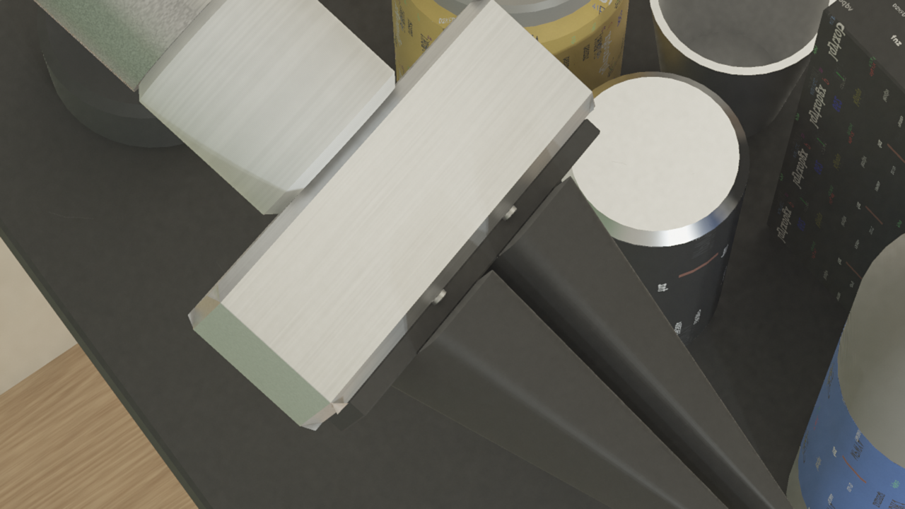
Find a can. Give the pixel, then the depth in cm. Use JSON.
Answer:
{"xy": [667, 187], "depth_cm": 89.3}

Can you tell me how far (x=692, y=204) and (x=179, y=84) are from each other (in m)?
0.25

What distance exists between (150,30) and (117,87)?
0.32 m

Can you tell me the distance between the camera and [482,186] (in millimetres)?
718

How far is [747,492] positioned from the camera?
726 mm

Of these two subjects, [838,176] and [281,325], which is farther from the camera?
[838,176]

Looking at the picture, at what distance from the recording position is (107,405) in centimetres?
194.7

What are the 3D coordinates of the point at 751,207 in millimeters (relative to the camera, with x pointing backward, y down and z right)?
(-1023, -18, 117)

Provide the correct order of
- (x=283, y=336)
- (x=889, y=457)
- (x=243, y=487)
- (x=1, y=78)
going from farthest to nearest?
(x=1, y=78) → (x=243, y=487) → (x=889, y=457) → (x=283, y=336)

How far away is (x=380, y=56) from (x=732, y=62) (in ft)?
0.46

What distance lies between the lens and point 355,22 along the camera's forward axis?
3.460ft

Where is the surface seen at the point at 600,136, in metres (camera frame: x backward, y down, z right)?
(-0.901, -0.040, 0.051)

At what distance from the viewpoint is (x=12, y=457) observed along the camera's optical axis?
6.341 ft

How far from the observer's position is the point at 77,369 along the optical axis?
1.96 meters

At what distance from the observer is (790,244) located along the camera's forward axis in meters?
1.01

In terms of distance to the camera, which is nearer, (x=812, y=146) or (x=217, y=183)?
(x=812, y=146)

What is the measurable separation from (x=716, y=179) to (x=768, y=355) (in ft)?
0.42

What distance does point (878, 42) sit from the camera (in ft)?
2.78
